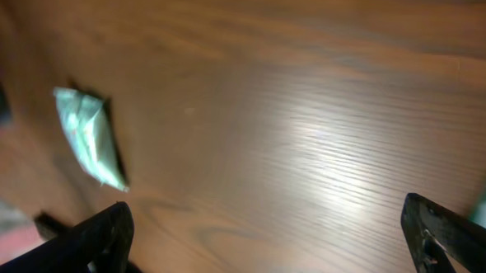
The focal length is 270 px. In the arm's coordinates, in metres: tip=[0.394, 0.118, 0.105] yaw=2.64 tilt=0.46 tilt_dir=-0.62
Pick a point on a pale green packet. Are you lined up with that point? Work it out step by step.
Pale green packet: at (85, 124)
Spot straight below the gripper: (334, 118)
Gap right in the image ≈ -0.272 m
Gap up in the image ≈ -0.045 m
Image right, in the arm's axes = (cos(yaw), sin(yaw)) = (cos(2.64), sin(2.64)) = (-0.877, 0.481)
Image up, in the arm's axes = (-sin(yaw), cos(yaw)) = (-0.481, -0.877)
Move = gap right × image right + gap up × image up = -0.272 × (-0.877, 0.481) + (-0.045) × (-0.481, -0.877) = (0.260, -0.091) m
New position = tip + move = (0.394, 0.118) + (0.260, -0.091) = (0.654, 0.027) m
Length of the move = √(0.260² + (-0.091)²) = 0.275 m
Lined up (within 0.02 m)? 0.275 ≥ 0.02, so no
